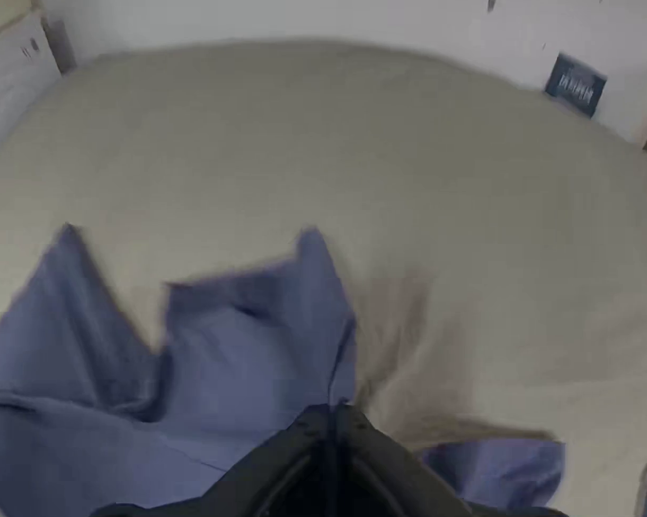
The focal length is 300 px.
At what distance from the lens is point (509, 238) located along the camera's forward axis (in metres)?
0.283

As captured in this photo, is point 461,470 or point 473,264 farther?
point 473,264

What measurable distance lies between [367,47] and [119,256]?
2.331ft

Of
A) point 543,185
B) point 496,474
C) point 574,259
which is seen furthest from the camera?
point 543,185

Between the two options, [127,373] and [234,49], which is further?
[234,49]

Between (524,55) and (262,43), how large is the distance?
0.700m

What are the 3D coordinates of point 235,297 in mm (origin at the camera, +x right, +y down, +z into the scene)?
(-74, 32, 244)

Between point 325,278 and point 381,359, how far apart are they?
8.2cm

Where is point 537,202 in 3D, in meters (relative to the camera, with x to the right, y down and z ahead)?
(0.270, -0.075, 0.316)

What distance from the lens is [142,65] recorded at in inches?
24.99

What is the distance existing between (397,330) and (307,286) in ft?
0.272

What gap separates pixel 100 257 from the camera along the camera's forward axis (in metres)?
0.269

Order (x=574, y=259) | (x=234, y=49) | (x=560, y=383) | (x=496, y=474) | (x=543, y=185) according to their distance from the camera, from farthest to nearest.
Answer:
1. (x=234, y=49)
2. (x=543, y=185)
3. (x=574, y=259)
4. (x=560, y=383)
5. (x=496, y=474)

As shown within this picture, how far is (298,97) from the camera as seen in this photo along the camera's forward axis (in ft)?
1.443

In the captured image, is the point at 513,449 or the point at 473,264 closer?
the point at 513,449

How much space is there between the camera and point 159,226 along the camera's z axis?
290mm

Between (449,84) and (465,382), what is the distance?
0.567 meters

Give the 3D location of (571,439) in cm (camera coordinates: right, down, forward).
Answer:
(21.6, 15.5, 16.9)

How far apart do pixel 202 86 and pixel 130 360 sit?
19.65 inches

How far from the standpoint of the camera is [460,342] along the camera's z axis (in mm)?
225

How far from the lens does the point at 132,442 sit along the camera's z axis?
18.1 cm

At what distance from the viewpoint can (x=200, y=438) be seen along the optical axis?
18.4cm

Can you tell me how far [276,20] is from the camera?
69.8 centimetres
